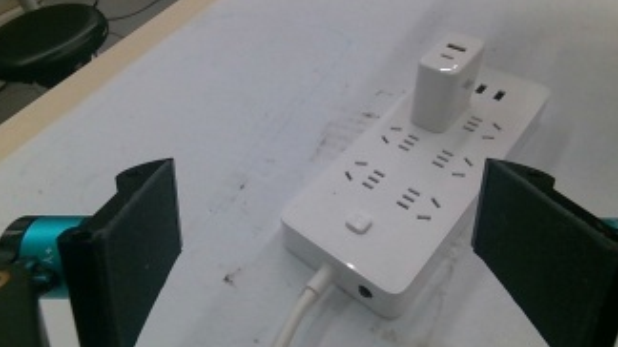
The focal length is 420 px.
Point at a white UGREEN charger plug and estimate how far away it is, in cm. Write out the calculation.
Location: (449, 69)
Opposite edges: (433, 129), (456, 35)
Apparent size = sqrt((456 - 433)^2 + (129 - 35)^2) = 97 px
Physical size ≈ 6.3 cm
Distance from the camera = focal length * physical size / apparent size = 420 * 6.3 / 97 = 27.3 cm
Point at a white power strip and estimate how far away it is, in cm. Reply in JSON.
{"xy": [369, 222], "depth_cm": 24.0}
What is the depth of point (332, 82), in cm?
38.5
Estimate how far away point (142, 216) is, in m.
0.08
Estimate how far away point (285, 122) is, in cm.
35.3
